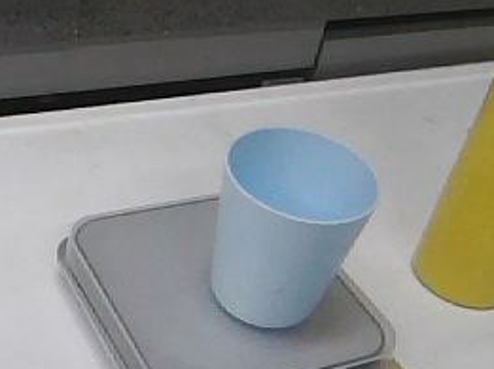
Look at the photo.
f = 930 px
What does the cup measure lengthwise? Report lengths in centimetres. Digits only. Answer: 10.0
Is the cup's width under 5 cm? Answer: No
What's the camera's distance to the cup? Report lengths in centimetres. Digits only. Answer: 48.0
